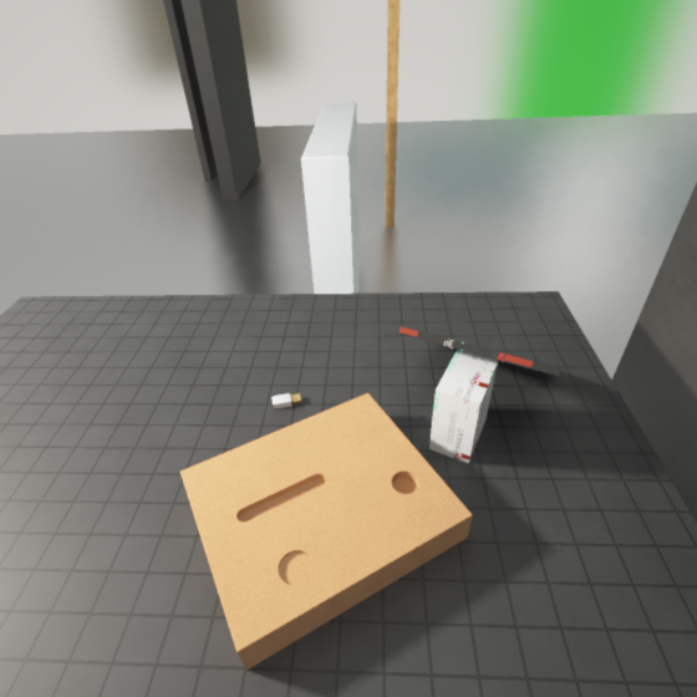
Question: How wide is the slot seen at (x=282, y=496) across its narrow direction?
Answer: 0.015 m

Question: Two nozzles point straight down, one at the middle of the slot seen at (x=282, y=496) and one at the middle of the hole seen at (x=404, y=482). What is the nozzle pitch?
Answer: 0.116 m

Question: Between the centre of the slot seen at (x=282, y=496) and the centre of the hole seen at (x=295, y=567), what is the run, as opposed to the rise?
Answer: 0.069 m

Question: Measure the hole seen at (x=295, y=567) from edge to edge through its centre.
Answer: 0.029 m

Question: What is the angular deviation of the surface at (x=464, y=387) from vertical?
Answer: 90 degrees

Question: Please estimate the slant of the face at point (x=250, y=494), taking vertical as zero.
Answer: 89 degrees

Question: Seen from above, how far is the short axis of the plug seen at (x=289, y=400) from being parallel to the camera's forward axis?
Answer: 12 degrees

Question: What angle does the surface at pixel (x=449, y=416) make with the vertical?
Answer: 0 degrees

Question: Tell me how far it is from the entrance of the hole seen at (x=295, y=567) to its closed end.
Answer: 0.004 m

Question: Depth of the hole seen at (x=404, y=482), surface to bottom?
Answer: 0.012 m

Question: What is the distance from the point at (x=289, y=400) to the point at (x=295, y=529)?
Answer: 0.193 m

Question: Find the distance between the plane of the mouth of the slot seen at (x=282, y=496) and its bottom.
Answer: 0.008 m

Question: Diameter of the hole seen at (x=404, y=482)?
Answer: 0.026 m

